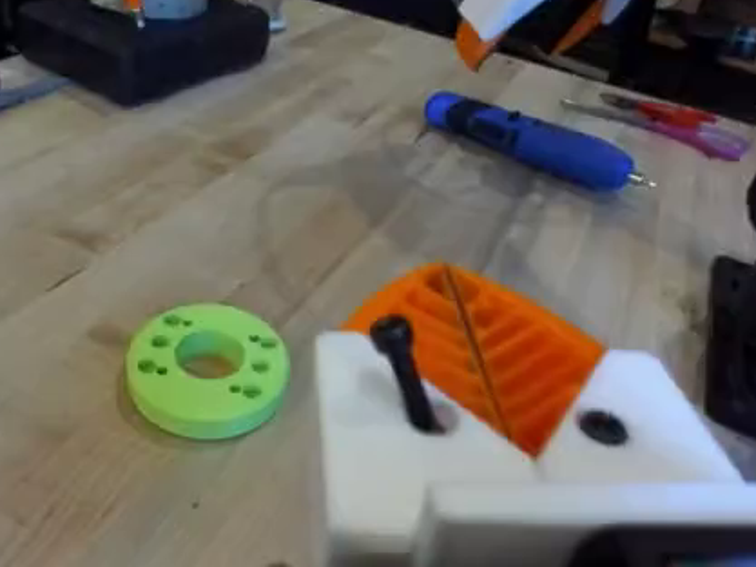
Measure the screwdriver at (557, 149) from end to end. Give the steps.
Physical span ≈ 23.7 cm
Opposite edges: (429, 101), (654, 186)
Span in the image = √((654 - 429)² + (186 - 101)²) = 241 px
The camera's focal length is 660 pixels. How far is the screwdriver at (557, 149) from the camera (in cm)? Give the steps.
Distance = focal length × physical span / span in the image = 660 × 23.7 / 241 = 64.9 cm
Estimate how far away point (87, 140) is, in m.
0.587
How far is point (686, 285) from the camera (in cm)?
51.4
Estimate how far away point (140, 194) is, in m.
0.525
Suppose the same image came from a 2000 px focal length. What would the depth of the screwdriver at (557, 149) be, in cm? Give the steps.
Distance = focal length × physical span / span in the image = 2000 × 23.7 / 241 = 196.7 cm
